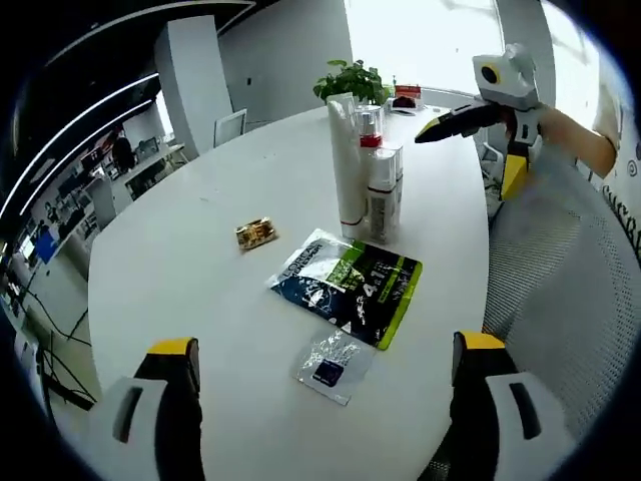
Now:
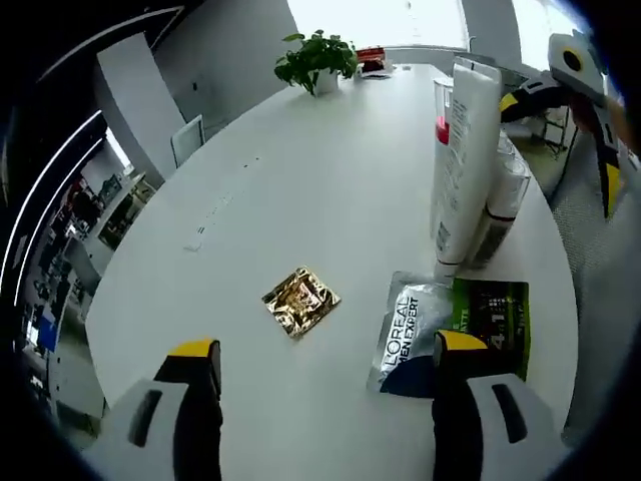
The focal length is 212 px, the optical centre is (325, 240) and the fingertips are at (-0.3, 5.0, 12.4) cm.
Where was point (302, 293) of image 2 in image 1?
[259, 229]
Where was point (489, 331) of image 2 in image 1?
[366, 280]
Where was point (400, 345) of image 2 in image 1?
[296, 266]
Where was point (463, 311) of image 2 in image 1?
[349, 260]
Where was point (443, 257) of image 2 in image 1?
[341, 217]
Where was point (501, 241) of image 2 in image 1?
[386, 214]
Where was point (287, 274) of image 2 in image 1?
[257, 219]
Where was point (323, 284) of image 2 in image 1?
[273, 226]
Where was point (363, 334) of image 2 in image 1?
[280, 255]
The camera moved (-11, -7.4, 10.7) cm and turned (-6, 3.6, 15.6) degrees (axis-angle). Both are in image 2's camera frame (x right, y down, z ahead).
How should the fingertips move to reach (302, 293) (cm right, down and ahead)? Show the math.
Match in image 1: (259, 229)
Lens distortion: small
Without the rotation = (259, 229) rotated by (6, -3.6, -15.6) degrees = (240, 227)
Shift in y = 227 − 293 = -66 px
Pixels from centre = 227 − 240 = -13 px
Depth = (focal length × move down − pixels from centre × move ahead) ÷ shift = (212 × (-7.4) − (-13) × 10.7) ÷ (-66) = (-1568.8 − (-139.1)) ÷ (-66) = -1429.7 ÷ (-66) = 21.7 cm
Right of the camera ≈ -2.5 cm
Down from the camera ≈ 5.5 cm
From the fingertips = (right, down, depth) − fingertips = (-2.5, 5.5, 21.7) − (-0.3, 5.0, 12.4) = (-2.2, 0.5, 9.3) cm
Is that point where the fingertips would close? no
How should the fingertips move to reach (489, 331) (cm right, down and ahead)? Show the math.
Match in image 1: (366, 280)
Lens distortion: too large to triangulate
Depth by eye ≈ 13.5 cm
Right of the camera ≈ 14.7 cm
Down from the camera ≈ 8.2 cm
From the fingertips = (right, down, depth) − fingertips = (14.7, 8.2, 13.5) − (-0.3, 5.0, 12.4) = (15.0, 3.2, 1.1) cm
Is that point where the fingertips would close? no
